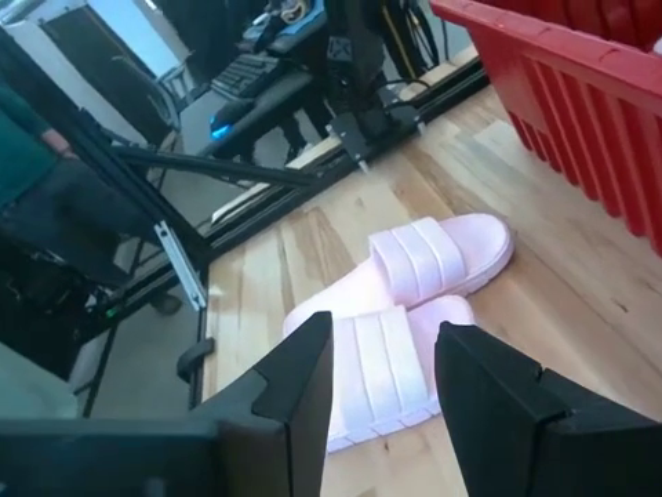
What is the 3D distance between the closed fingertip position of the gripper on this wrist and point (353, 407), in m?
0.259

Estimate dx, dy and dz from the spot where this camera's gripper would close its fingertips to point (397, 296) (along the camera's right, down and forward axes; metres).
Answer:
(0.049, 0.025, 0.304)

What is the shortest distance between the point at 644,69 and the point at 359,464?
32.7cm

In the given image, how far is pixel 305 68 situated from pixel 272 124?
0.151 m

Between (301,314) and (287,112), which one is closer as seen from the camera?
(301,314)

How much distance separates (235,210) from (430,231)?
0.468m

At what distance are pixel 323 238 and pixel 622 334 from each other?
392mm

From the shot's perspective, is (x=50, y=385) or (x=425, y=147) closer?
(x=425, y=147)

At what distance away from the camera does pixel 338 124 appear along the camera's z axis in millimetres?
812

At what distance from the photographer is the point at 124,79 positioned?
3751mm

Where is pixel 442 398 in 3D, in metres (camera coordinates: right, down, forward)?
(0.024, 0.032, 0.095)

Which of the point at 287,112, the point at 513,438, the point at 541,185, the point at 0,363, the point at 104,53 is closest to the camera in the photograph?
the point at 513,438

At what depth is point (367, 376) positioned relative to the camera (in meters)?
0.351

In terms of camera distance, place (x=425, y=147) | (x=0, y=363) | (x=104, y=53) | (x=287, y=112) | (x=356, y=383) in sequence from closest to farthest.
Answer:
1. (x=356, y=383)
2. (x=425, y=147)
3. (x=287, y=112)
4. (x=0, y=363)
5. (x=104, y=53)

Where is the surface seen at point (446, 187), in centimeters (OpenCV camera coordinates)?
(14.7, -7.8, 56.6)

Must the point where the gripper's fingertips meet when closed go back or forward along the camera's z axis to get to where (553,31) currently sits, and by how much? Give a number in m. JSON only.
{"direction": "forward", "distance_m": 0.164}

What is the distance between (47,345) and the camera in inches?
99.52

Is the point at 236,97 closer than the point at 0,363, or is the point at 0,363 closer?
the point at 236,97

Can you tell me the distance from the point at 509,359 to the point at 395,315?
31.6 centimetres

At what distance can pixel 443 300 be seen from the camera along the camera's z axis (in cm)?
40.0

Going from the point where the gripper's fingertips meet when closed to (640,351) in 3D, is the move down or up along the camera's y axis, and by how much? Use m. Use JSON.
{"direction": "down", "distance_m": 0.054}

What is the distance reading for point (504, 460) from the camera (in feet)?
0.223

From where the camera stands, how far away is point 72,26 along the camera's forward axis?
3.508 meters

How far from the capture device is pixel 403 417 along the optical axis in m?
0.351

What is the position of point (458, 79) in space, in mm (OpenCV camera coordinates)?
(206, -273, 715)

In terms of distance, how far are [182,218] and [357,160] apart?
0.971ft

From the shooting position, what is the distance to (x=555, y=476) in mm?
55
